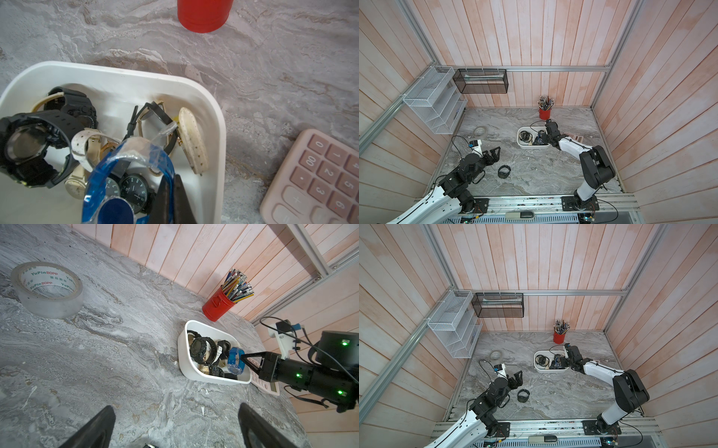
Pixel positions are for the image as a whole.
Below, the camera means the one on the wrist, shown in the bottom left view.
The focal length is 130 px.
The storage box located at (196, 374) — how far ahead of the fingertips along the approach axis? 16 centimetres
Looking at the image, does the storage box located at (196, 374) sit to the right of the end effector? yes
